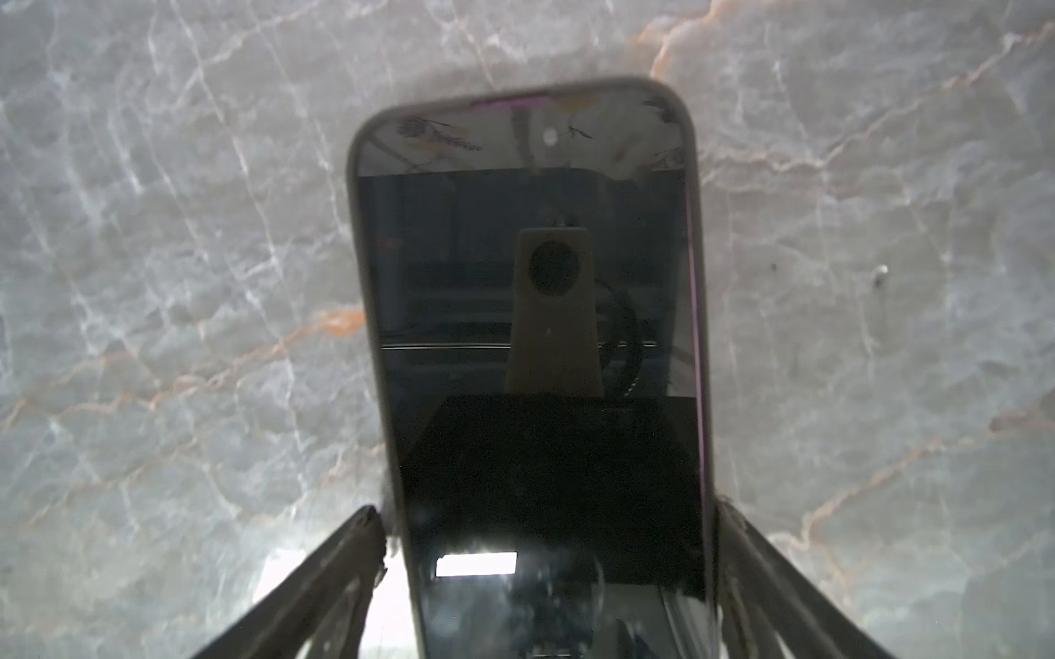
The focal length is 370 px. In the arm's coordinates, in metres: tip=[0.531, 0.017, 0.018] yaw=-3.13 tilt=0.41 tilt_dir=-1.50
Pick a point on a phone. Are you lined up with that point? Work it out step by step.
Phone: at (602, 449)
Where the gripper would land: (537, 528)
Gap right in the picture ≈ 0.015 m
Gap up in the picture ≈ 0.021 m
Picture right, in the arm's axes = (cos(yaw), sin(yaw)) = (cos(-3.13), sin(-3.13)) = (-1.000, -0.012)
Picture up, in the arm's axes = (-sin(yaw), cos(yaw)) = (0.012, -1.000)
Move = gap right · picture right + gap up · picture up = 0.015 · (-1.000, -0.012) + 0.021 · (0.012, -1.000) = (-0.015, -0.021) m
Goal = tip + move = (0.531, 0.017) + (-0.015, -0.021) = (0.516, -0.004) m
Distance to move = √((-0.015)² + (-0.021)²) = 0.026 m
Lined up (within 0.02 m)? 0.026 ≥ 0.02, so no
